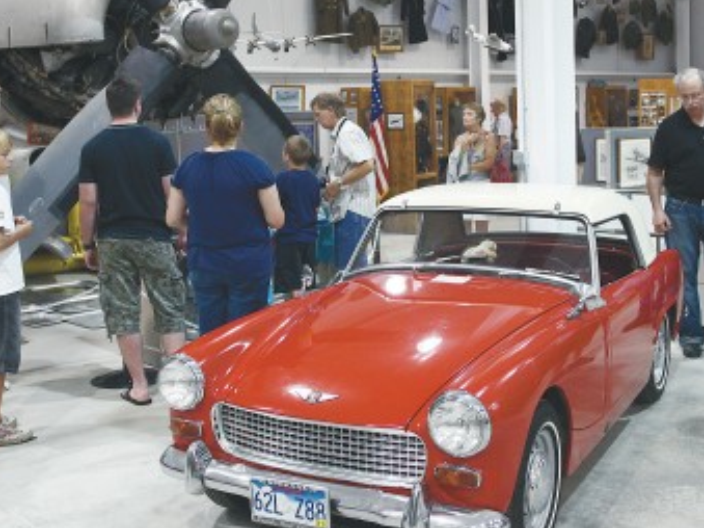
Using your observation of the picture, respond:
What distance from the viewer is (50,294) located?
9336 millimetres

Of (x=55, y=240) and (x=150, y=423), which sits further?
(x=55, y=240)

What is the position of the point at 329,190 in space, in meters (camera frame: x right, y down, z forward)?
(-0.17, -0.57, 7.06)

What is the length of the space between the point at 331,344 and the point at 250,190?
139cm

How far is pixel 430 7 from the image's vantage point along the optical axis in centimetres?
1766

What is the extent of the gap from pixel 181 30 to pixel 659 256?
13.8ft

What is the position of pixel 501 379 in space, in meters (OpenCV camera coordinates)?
(0.51, 0.39, 3.13)

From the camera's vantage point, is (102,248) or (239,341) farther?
(102,248)

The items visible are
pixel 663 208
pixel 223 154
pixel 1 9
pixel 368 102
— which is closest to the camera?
pixel 223 154

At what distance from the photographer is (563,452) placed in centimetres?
360

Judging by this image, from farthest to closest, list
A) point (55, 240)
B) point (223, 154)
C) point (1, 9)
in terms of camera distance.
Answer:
1. point (55, 240)
2. point (1, 9)
3. point (223, 154)

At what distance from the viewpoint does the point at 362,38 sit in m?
16.3

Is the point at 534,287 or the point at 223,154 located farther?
the point at 223,154

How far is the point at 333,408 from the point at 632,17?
21.8 meters

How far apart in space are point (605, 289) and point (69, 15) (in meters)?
4.89

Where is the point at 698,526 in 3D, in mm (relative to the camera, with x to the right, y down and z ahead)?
(1357, 1026, 3636)

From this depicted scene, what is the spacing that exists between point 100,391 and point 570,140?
3886mm

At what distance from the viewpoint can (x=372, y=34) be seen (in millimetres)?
16416

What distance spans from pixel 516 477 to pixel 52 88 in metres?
6.04

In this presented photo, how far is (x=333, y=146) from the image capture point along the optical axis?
23.4ft

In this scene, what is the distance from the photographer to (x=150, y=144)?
512cm

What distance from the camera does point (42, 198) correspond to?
6533 mm

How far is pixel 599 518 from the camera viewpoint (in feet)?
12.3
